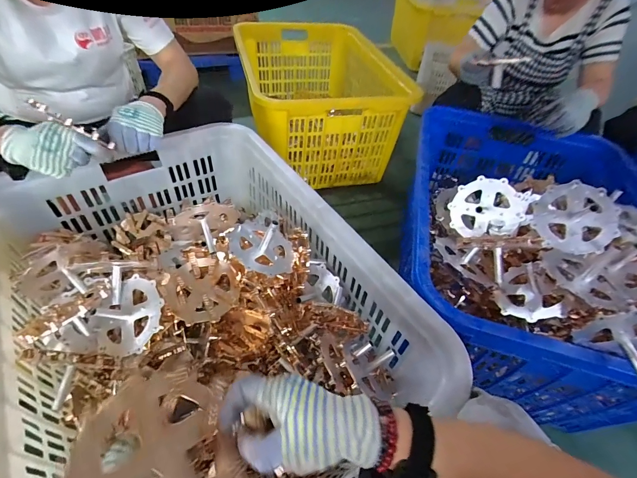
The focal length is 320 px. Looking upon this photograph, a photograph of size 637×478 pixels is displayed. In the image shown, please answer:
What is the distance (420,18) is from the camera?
5.677ft

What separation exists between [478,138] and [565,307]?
667 millimetres

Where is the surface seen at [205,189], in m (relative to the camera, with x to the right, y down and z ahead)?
(-0.319, -0.138, 0.902)

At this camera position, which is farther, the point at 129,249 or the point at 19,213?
the point at 129,249

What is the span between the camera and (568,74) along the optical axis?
0.914 meters

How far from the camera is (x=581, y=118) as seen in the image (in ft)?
2.543

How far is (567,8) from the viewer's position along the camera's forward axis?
861 millimetres

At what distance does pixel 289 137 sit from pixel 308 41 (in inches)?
27.73

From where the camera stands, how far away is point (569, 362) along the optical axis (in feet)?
1.602

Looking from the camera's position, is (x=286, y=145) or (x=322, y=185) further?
(x=322, y=185)

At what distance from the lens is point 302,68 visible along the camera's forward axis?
60.54 inches

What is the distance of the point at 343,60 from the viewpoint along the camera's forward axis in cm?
142.1

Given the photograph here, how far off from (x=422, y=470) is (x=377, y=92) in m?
1.233

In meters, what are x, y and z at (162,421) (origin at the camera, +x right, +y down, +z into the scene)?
(-0.141, 0.166, 0.291)

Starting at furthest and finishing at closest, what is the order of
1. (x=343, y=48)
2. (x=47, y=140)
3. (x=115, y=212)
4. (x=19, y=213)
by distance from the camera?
(x=343, y=48) → (x=115, y=212) → (x=19, y=213) → (x=47, y=140)

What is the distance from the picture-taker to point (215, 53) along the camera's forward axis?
1.731m

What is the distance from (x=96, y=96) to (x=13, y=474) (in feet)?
2.715

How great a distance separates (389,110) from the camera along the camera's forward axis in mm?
1050

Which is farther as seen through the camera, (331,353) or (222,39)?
(222,39)

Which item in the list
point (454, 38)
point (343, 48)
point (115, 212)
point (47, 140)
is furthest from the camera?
point (454, 38)

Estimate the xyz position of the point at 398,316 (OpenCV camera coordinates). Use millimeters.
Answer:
(135, 133, 546)

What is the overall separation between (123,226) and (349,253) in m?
0.588

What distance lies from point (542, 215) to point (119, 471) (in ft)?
2.224
